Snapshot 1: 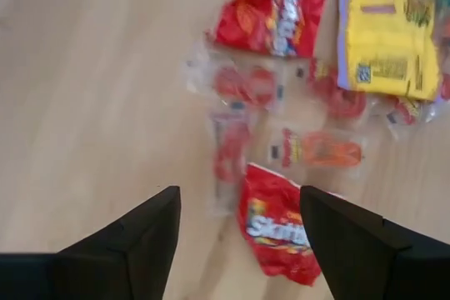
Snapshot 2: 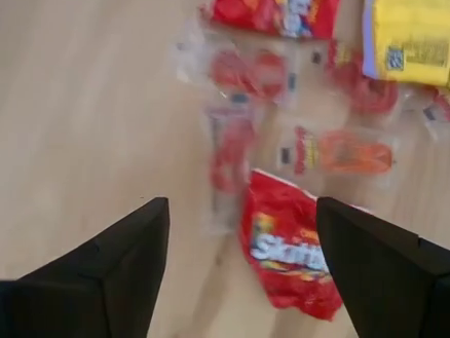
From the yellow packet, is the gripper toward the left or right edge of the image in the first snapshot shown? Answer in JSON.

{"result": "left"}

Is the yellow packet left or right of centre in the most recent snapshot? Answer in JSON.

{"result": "right"}

